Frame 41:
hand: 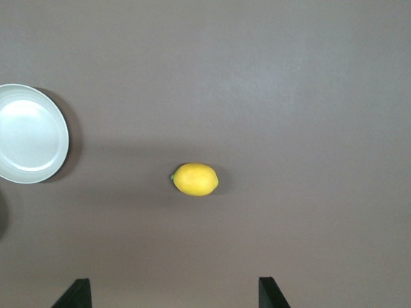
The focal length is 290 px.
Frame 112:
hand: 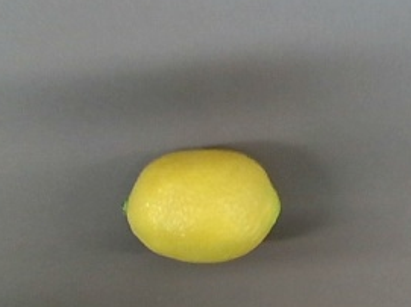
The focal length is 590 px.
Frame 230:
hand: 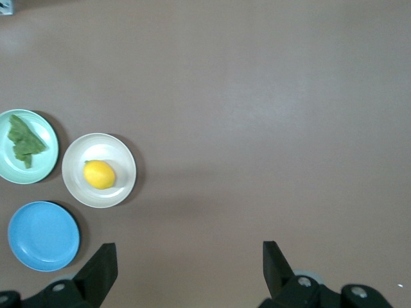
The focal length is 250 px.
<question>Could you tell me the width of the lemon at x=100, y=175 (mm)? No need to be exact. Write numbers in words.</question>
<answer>Seventy-three millimetres</answer>
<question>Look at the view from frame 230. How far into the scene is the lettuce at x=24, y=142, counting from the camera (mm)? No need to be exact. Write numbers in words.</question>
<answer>Six hundred fifty-nine millimetres</answer>
